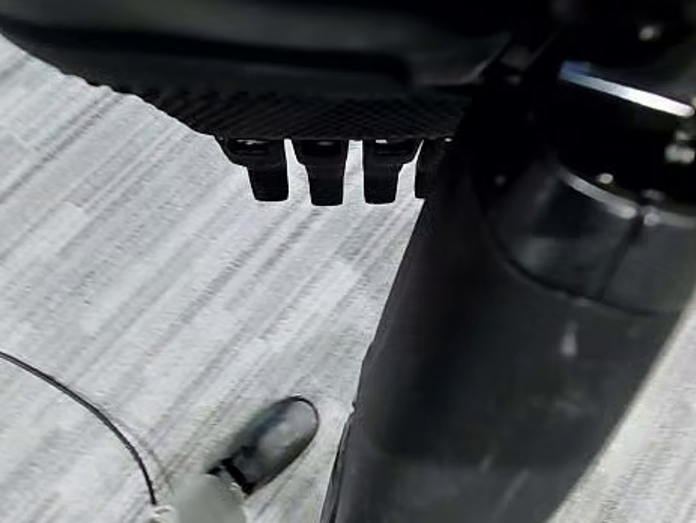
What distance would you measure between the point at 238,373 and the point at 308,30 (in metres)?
0.59

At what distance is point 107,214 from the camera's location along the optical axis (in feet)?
2.08

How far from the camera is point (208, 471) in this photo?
569 millimetres

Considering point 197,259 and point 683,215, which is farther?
point 197,259

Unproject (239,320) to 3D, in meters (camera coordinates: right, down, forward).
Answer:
(-0.142, 0.079, 0.611)

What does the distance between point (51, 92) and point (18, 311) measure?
316 millimetres

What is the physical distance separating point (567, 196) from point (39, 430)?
69.3 cm

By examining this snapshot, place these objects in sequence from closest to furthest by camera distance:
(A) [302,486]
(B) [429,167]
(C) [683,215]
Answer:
1. (C) [683,215]
2. (B) [429,167]
3. (A) [302,486]

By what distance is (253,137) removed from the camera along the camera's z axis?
0.09 metres

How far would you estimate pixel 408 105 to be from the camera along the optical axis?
68 mm

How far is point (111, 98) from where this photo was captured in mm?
674

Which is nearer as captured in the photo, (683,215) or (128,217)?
(683,215)

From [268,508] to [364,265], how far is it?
32.5 centimetres

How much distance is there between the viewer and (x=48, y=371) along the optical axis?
58.7 centimetres

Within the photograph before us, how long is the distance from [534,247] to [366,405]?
0.04 meters

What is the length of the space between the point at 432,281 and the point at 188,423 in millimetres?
597

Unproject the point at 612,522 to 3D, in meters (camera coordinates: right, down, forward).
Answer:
(0.346, 0.340, 0.592)

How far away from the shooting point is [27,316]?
0.60 m

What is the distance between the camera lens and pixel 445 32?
0.05 metres

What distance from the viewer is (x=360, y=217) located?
0.65 metres

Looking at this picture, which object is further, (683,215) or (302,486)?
(302,486)

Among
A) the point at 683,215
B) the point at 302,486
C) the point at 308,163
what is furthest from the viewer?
the point at 302,486

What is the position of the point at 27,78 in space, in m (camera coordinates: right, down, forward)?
(-0.462, -0.264, 0.674)
